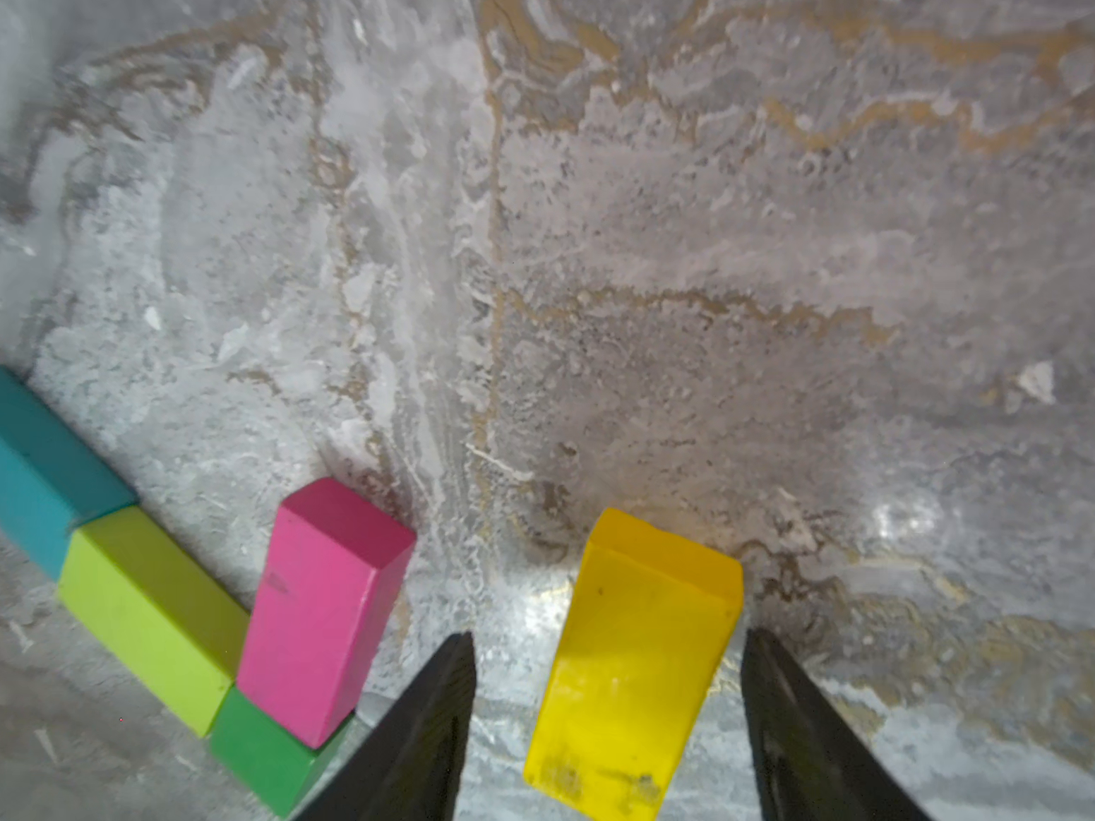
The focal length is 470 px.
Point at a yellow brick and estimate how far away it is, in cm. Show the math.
Pixel: (637, 656)
Edge pixels: (557, 646), (702, 704)
Span in the image = √((702 − 557)² + (704 − 646)²) = 156 px
Actual span ≈ 3.0 cm
Depth = focal length × actual span / span in the image = 470 × 3.0 / 156 = 9.0 cm
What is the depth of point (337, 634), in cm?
11.4
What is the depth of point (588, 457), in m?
0.10
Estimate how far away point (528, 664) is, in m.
0.12
